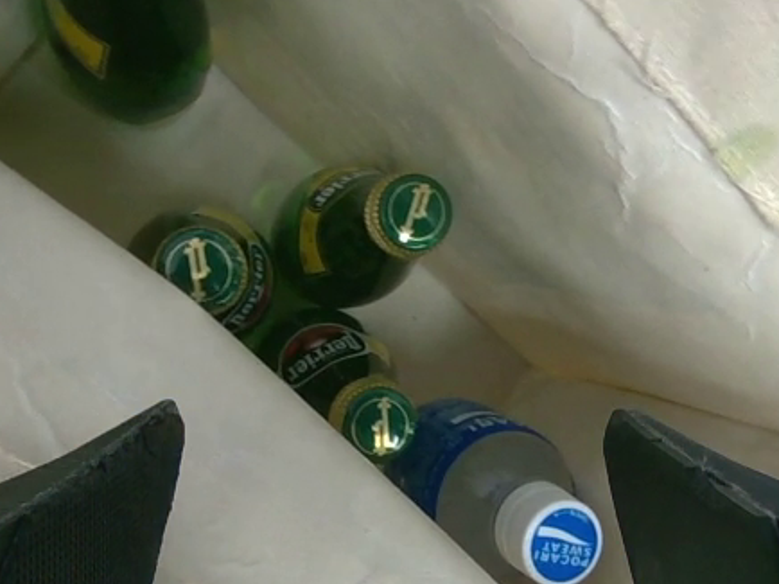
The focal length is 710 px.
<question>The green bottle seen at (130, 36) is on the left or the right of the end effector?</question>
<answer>left</answer>
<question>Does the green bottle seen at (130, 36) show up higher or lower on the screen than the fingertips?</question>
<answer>Higher.</answer>
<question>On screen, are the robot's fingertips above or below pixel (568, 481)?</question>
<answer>Above.</answer>
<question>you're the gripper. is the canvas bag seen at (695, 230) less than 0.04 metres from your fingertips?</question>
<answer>No.</answer>
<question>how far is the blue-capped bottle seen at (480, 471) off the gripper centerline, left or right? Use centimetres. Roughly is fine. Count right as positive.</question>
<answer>3</answer>
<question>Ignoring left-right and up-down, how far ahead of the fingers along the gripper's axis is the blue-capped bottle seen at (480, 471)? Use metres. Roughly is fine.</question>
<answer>0.05</answer>
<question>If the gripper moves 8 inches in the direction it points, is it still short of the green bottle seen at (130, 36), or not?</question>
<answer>No.</answer>
